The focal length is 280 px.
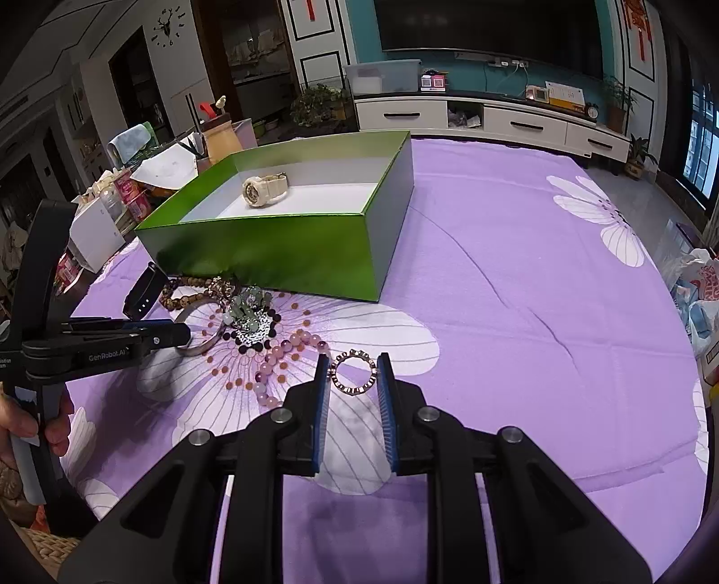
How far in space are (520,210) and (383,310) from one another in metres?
0.21

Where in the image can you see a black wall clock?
(168, 27)

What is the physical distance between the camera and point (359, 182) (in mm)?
350

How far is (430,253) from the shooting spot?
0.24 metres

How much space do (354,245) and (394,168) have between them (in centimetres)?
8.9

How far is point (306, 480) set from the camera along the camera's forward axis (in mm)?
124

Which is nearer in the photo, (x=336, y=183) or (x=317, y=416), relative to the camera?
(x=317, y=416)

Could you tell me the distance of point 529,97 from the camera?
4.253 ft

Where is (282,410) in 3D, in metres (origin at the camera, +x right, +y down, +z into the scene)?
(-0.022, 0.036, 0.078)

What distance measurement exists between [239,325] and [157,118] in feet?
15.12

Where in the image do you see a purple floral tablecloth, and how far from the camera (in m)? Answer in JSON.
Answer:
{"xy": [516, 251], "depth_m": 0.221}

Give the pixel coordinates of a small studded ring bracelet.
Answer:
[353,371]

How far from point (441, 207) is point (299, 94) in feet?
7.25

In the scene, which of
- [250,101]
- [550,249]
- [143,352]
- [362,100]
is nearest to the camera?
[143,352]

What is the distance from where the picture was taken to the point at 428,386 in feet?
0.51

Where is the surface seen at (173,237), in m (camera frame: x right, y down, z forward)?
(-0.174, -0.053, 0.220)

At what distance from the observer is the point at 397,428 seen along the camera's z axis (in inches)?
2.89

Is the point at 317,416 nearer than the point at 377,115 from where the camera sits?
Yes

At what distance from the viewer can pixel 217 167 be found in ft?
1.13

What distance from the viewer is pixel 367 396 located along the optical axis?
0.511 ft

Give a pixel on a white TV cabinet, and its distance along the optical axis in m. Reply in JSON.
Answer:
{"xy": [494, 119], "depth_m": 1.348}
